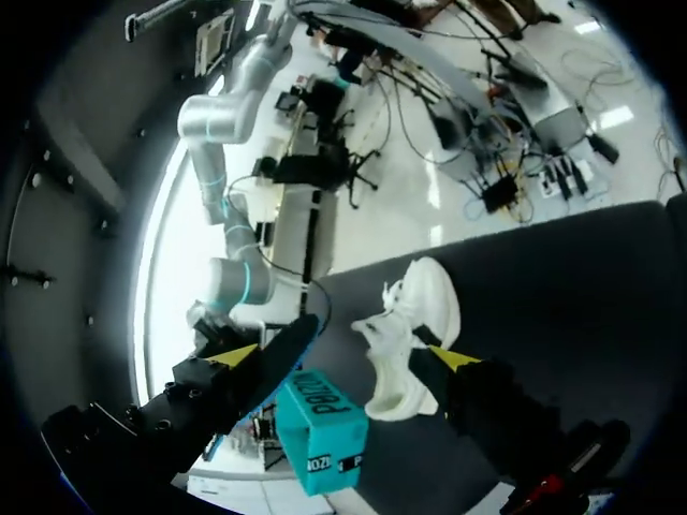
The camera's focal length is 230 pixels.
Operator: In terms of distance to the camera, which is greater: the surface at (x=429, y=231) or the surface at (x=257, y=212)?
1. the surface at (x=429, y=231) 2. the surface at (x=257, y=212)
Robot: 2. the surface at (x=257, y=212)
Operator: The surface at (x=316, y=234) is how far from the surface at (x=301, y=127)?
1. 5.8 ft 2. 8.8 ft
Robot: 1. 5.8 ft
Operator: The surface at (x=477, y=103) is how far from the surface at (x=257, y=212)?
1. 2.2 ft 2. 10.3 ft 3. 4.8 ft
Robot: 2. 10.3 ft
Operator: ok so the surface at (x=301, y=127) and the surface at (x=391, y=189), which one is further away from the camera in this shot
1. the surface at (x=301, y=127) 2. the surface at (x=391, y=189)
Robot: 1. the surface at (x=301, y=127)
